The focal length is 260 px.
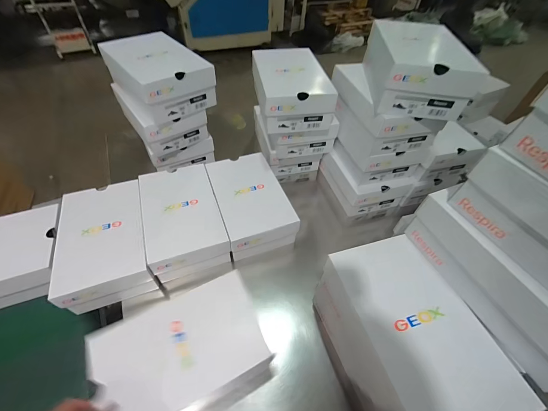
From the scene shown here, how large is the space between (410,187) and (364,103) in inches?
11.66

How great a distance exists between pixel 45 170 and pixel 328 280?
226.6 centimetres

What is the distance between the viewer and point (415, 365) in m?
0.361

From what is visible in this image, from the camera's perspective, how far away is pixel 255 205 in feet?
2.234

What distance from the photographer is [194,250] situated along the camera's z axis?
603mm

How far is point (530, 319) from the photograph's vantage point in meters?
0.336

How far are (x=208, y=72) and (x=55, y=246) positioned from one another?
1.823 ft

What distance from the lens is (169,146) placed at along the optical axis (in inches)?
30.42

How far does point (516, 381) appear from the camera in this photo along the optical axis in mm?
364

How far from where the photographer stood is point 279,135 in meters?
0.730

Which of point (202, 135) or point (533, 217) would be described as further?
point (202, 135)

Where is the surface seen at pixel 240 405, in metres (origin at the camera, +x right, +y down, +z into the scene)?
(-0.064, 0.389, 0.505)

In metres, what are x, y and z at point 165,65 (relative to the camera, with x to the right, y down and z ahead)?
(-0.279, -0.359, 0.667)

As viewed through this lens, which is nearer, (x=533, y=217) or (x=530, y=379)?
(x=533, y=217)

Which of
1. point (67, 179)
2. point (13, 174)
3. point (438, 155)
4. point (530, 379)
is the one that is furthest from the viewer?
point (67, 179)

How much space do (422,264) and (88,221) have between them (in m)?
0.738

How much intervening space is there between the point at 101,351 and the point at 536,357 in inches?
26.35

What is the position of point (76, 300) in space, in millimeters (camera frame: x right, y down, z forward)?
(-402, 193, 527)

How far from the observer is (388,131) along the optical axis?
600 mm

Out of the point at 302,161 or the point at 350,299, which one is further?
the point at 302,161

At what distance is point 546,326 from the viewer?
320 millimetres

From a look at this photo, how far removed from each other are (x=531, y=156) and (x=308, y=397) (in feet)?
1.764

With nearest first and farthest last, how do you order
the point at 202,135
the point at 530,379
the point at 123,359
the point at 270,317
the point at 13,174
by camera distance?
the point at 530,379 → the point at 123,359 → the point at 270,317 → the point at 202,135 → the point at 13,174
